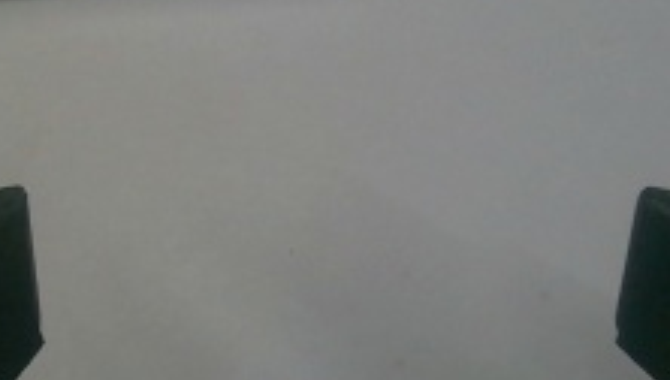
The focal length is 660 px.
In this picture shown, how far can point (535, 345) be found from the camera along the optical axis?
140mm

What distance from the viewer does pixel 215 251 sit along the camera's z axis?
158 millimetres

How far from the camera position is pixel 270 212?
16.7 centimetres

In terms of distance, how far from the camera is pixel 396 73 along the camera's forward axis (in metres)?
0.20

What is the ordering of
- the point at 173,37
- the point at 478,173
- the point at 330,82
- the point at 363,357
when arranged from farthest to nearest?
the point at 173,37
the point at 330,82
the point at 478,173
the point at 363,357

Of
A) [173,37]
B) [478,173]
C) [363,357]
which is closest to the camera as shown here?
[363,357]

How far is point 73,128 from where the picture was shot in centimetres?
19.1

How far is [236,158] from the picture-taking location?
0.590 feet

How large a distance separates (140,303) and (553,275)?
9.3 centimetres

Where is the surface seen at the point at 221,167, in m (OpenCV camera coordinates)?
(-0.031, -0.006, 0.178)

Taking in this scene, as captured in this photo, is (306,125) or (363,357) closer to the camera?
(363,357)

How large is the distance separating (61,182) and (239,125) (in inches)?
2.09

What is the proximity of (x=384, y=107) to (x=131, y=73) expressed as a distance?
0.274ft

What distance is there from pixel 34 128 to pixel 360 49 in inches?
4.13

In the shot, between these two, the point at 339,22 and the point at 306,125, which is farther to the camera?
the point at 339,22

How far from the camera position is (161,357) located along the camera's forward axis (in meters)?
0.14

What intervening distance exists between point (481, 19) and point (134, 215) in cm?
12.9

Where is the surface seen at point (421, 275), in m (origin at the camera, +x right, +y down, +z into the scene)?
(0.019, 0.019, 0.153)

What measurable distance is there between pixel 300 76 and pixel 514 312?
0.10 metres

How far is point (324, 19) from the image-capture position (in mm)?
224

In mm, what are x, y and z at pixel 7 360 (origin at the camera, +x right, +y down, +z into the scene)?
(-40, 21, 77)

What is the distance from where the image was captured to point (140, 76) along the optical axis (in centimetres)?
20.7

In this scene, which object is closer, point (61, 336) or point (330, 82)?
point (61, 336)
